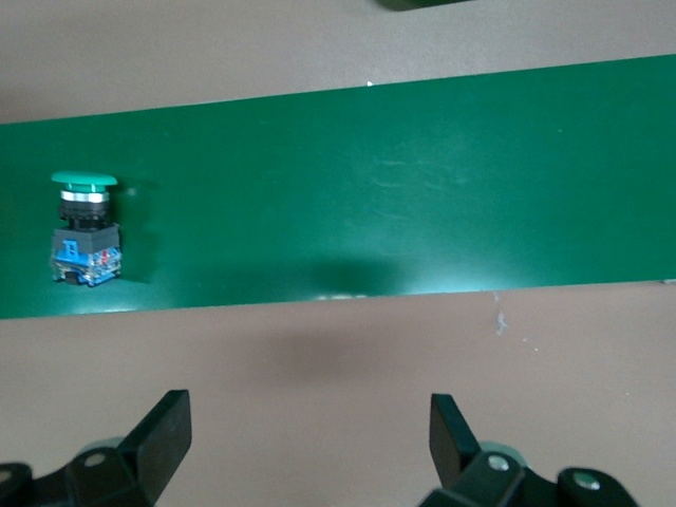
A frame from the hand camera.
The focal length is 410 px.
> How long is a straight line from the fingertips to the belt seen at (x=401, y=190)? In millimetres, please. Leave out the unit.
169
